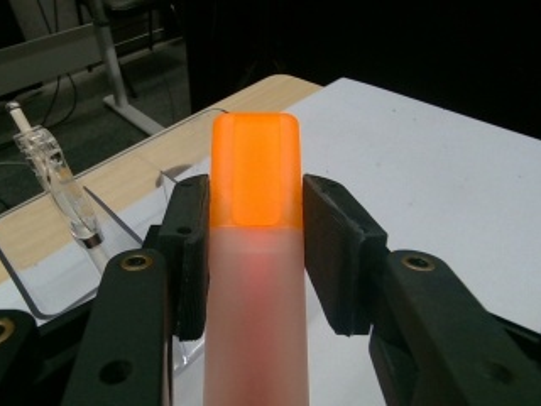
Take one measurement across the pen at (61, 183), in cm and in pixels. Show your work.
Actual size ≈ 1.2 cm
Endpoints: (47, 192), (73, 176)
Size in pixels = √((73 - 47)² + (192 - 176)²) = 31 px
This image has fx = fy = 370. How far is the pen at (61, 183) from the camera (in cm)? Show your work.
Distance from the camera = focal length · actual size / size in pixels = 370 · 1.2 / 31 = 14.3 cm
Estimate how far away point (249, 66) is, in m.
1.220
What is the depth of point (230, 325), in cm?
7.9
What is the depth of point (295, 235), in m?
0.088
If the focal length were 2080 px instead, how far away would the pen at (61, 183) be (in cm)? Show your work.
Distance from the camera = focal length · actual size / size in pixels = 2080 · 1.2 / 31 = 80.5 cm
